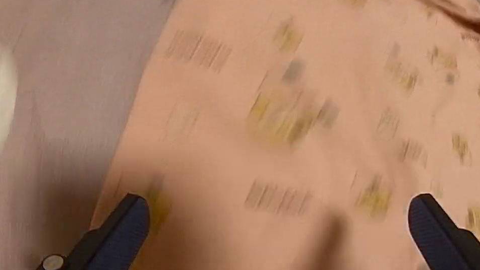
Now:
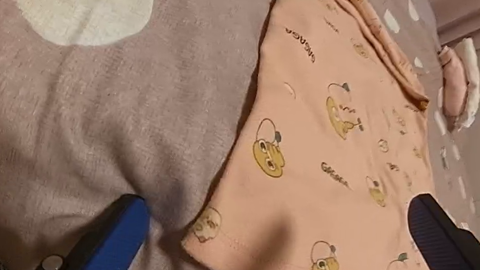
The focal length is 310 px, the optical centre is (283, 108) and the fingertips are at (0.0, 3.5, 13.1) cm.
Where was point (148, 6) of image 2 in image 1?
[11, 109]
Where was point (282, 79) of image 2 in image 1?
[161, 116]
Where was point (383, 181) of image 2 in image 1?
[388, 177]
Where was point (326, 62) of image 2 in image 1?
[264, 49]
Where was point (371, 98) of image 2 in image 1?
[371, 60]
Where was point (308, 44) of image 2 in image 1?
[223, 41]
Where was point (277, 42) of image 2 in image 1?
[162, 64]
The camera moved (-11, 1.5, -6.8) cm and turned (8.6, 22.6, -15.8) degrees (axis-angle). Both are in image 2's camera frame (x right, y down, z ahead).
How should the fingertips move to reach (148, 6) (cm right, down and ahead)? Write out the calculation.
In image 1: (11, 109)
Lens distortion: too large to triangulate
Depth ≈ 12.1 cm
Right of the camera ≈ -5.9 cm
Down from the camera ≈ -4.5 cm
From the fingertips = (right, down, depth) - fingertips = (-5.9, -4.5, 12.1) - (0.0, 3.5, 13.1) = (-5.9, -8.0, -1.0) cm
Would closing now pinch that exact spot? no
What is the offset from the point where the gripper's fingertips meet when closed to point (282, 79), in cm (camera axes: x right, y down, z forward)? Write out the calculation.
In image 1: (161, 116)
Lens distortion: small
With the camera's turn undone = (161, 116) rotated by (-8.6, -22.6, 15.8) degrees = (-21, 108)
Shift in x = -21 - 282 = -303 px
Pixels from centre = -21 - 283 = -304 px
Depth = (focal length * move right - pixels from centre * move ahead) / shift = (310 * (-11) - (-304) * (-6.8)) / (-303) = (-3410 - 2067.2) / (-303) = -5477.2 / (-303) = 18.1 cm
Right of the camera = (x - centre x) * depth / focal length = (282 - 283) * 18.1 / 310 = -0.1 cm
Down from the camera = (y - centre y) * depth / focal length = (79 - 108) * 18.1 / 310 = -1.7 cm
From the fingertips = (right, down, depth) - fingertips = (-0.1, -1.7, 18.1) - (0.0, 3.5, 13.1) = (-0.1, -5.2, 5.0) cm
Would closing now pinch that exact spot? no
